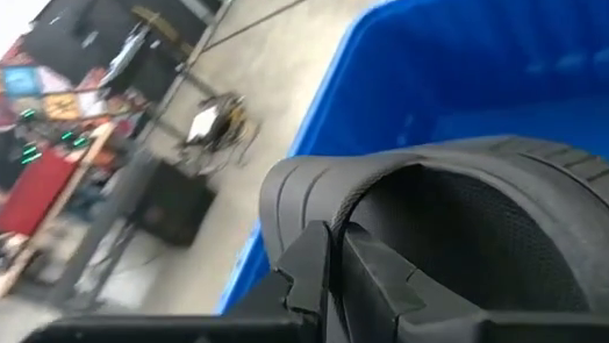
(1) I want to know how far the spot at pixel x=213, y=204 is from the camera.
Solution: 273.9 cm or so.
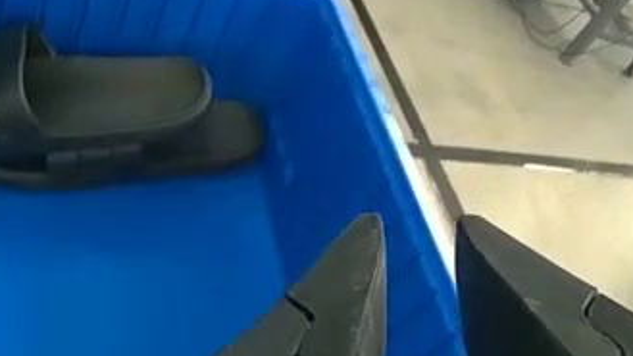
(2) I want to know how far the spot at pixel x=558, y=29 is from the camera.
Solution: 344.3 cm or so.
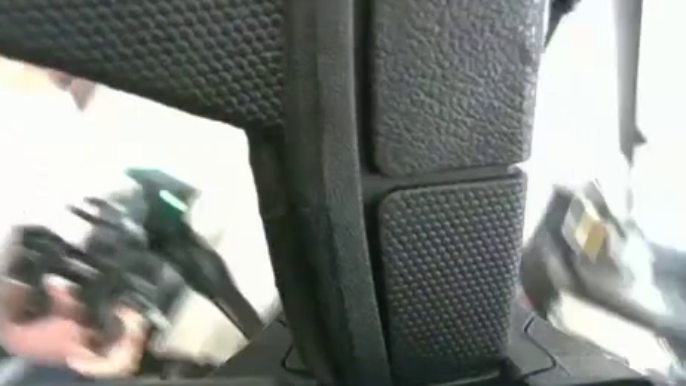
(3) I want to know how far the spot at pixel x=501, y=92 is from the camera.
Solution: 5.7 cm or so.
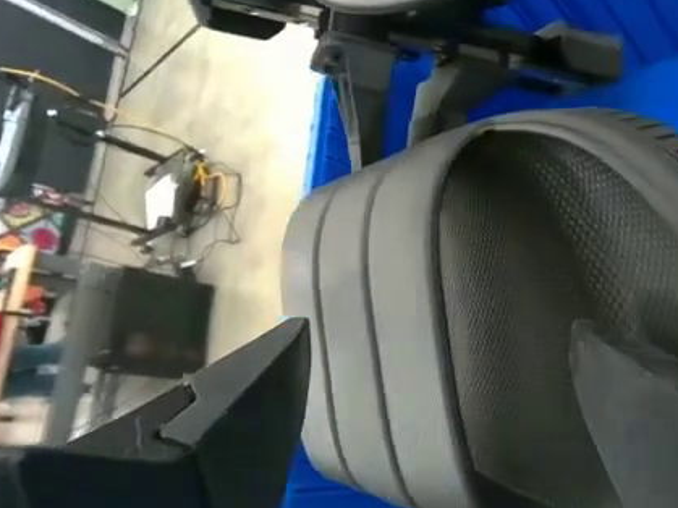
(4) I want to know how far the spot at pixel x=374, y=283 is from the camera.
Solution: 13.9 cm or so.
